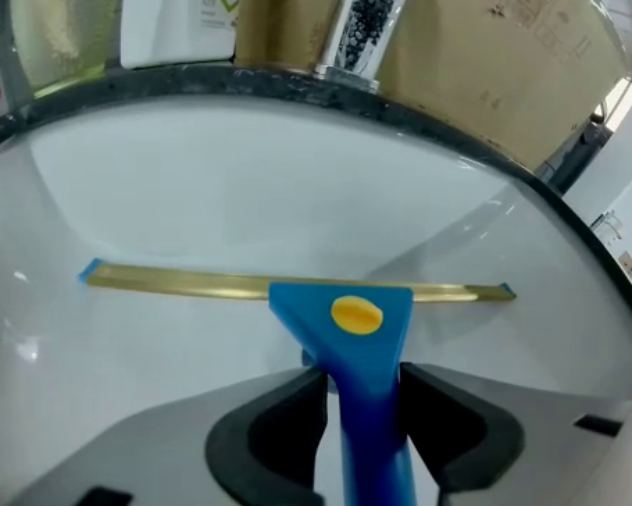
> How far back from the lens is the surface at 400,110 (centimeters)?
10.2
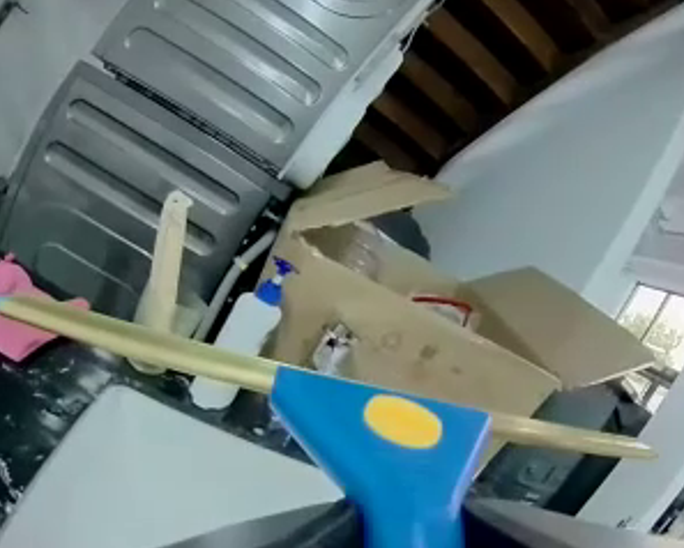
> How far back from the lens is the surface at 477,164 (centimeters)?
197.4
